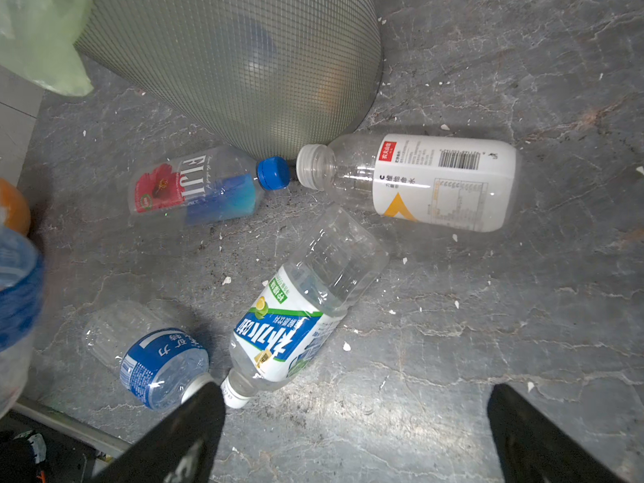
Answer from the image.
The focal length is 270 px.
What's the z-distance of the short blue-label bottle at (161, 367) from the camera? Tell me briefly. The distance from the camera to the short blue-label bottle at (161, 367) is 25.8 centimeters.
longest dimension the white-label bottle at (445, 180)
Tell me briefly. At full length, the white-label bottle at (445, 180) measures close to 18.6 centimeters.
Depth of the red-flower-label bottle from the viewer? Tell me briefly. The camera is separated from the red-flower-label bottle by 26.9 centimeters.
